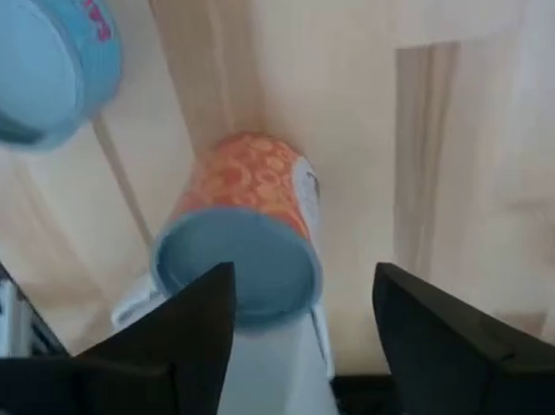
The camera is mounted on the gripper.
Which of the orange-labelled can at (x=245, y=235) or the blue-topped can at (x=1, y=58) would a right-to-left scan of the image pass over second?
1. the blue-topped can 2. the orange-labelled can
1
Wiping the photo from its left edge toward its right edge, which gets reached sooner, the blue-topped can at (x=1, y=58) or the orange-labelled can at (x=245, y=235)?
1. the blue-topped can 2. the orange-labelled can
1
